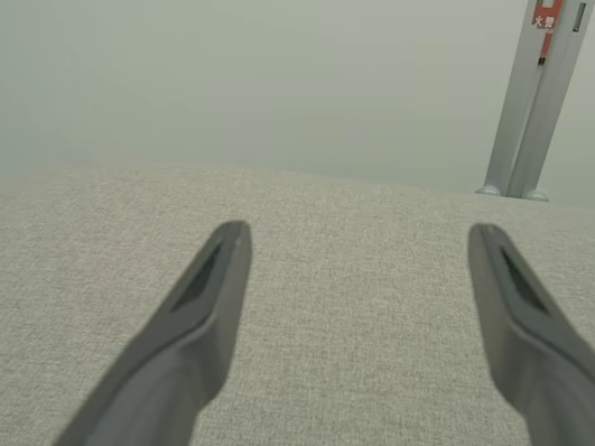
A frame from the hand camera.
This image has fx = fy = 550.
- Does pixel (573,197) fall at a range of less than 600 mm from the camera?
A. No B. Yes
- A
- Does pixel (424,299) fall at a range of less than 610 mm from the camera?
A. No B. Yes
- B
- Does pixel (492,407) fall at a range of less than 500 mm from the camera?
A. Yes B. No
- A
